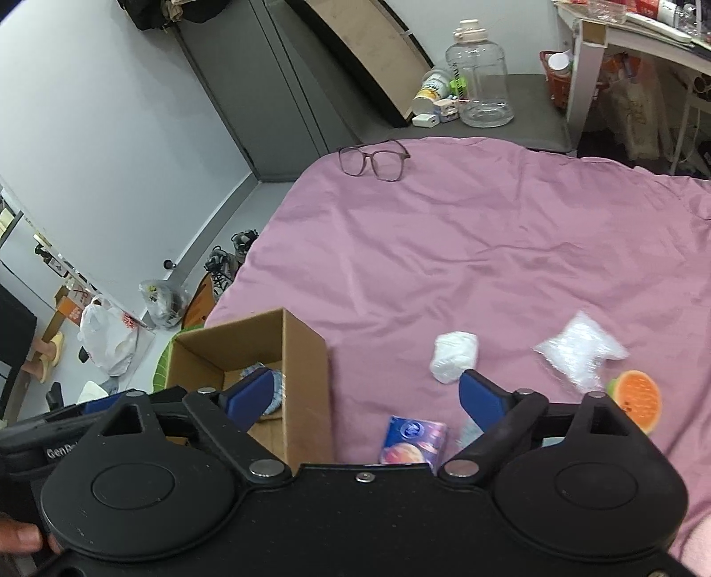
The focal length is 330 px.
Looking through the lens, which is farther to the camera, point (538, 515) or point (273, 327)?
point (273, 327)

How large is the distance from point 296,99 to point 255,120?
27.8 cm

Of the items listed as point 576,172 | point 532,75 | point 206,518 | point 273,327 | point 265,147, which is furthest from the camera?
point 265,147

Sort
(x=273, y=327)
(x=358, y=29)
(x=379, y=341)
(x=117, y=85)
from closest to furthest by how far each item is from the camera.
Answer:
(x=273, y=327), (x=379, y=341), (x=358, y=29), (x=117, y=85)

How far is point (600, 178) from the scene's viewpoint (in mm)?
367

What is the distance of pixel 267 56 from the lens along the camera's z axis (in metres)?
0.966

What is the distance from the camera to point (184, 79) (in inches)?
42.24

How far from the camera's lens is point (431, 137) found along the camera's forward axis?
0.563m

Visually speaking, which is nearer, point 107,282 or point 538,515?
point 538,515

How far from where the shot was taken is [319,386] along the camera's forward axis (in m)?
0.300

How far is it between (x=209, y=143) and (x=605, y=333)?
5.230 ft

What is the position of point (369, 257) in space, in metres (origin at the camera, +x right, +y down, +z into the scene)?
(0.005, -0.044, 0.424)

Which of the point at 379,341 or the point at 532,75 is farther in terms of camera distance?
the point at 532,75

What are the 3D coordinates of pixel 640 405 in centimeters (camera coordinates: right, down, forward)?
(22.6, 9.3, 19.1)

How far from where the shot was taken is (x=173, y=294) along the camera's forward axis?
45.00 inches

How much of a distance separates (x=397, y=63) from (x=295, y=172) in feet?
2.908

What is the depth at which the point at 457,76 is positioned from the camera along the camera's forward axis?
0.551m

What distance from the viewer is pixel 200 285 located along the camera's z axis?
1.255 meters

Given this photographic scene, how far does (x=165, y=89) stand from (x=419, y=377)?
1477mm

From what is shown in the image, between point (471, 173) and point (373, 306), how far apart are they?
0.251 metres

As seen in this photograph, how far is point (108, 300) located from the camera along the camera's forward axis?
3.573ft

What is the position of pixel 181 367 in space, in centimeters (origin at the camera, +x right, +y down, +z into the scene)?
(-20.2, 8.3, 32.1)

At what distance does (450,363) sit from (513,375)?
6.2cm
